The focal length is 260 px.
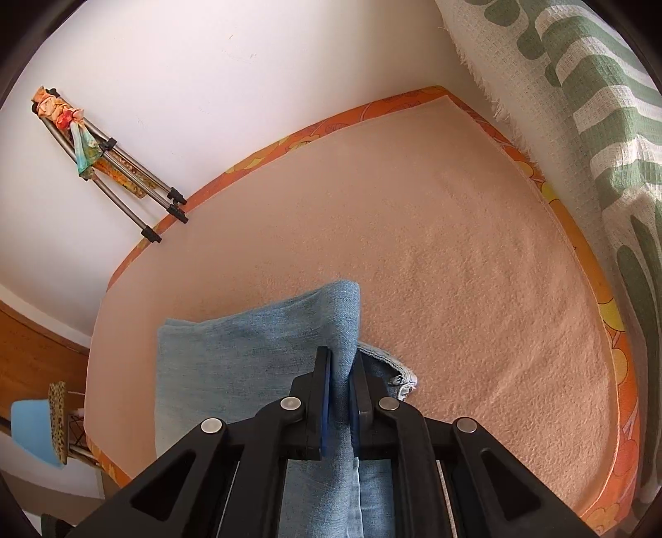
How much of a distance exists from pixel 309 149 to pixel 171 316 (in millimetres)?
345

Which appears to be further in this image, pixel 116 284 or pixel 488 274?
pixel 116 284

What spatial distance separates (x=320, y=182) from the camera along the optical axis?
317 mm

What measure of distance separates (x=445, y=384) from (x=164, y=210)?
2.236ft

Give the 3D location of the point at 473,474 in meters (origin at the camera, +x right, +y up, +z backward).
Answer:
(0.036, -0.048, -0.043)

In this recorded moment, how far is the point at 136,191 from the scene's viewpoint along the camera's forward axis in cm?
41.9

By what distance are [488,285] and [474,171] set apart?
0.451ft

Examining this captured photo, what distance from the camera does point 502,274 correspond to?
6.88 inches

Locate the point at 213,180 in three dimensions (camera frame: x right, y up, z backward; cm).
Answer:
(-26.5, 23.3, -49.5)

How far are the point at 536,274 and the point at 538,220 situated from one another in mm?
60

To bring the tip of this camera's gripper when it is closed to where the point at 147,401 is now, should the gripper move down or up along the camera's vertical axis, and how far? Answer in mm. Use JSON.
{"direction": "down", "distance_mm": 151}

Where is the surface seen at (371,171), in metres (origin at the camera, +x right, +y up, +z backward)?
(0.049, 0.137, -0.288)

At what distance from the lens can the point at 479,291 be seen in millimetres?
178

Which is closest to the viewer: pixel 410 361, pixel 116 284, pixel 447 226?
pixel 410 361

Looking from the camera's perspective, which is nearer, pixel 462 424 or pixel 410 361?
pixel 462 424

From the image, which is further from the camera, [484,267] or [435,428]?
[484,267]

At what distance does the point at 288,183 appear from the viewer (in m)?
0.348

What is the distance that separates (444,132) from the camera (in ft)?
0.895

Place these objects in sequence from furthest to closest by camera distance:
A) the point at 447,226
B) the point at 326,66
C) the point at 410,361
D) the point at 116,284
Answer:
the point at 116,284 → the point at 326,66 → the point at 447,226 → the point at 410,361

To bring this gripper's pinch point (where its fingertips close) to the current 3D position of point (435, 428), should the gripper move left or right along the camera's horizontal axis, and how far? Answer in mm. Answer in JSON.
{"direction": "right", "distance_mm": 33}

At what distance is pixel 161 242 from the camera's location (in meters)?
0.485

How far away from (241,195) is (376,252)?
28.1 centimetres

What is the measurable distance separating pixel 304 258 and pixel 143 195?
463 mm

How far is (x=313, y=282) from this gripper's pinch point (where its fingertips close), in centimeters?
12.6

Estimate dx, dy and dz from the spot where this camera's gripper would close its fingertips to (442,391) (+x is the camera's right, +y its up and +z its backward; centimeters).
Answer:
(7.8, -4.0, -2.9)

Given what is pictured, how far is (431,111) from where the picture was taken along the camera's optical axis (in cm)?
30.5

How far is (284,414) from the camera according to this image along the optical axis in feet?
0.237
